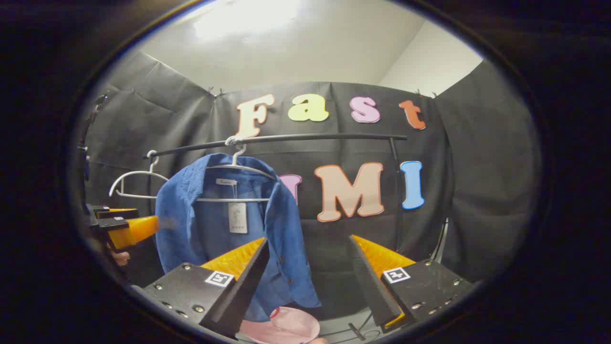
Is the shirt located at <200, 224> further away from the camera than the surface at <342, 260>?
No.
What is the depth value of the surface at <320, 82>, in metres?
0.861 metres.
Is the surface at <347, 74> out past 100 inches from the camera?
No.
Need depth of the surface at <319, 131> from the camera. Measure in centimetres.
78.7 centimetres.
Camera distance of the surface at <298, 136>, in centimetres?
39.0 centimetres.
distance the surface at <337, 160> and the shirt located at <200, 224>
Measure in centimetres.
65.6 centimetres.
